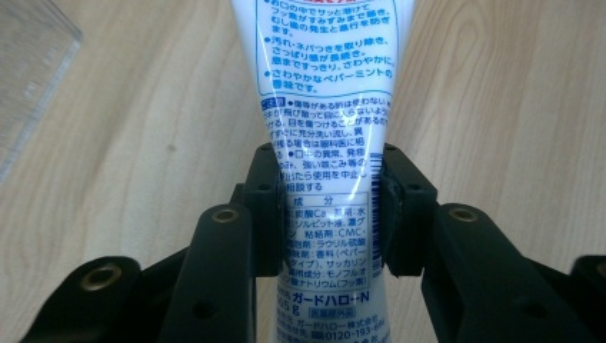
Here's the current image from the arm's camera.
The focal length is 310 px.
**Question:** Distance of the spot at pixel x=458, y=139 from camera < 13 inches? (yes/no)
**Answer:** Yes

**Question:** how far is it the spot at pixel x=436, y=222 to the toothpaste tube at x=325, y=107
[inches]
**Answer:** 1.7

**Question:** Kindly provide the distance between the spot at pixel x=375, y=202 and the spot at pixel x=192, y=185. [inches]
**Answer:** 3.5

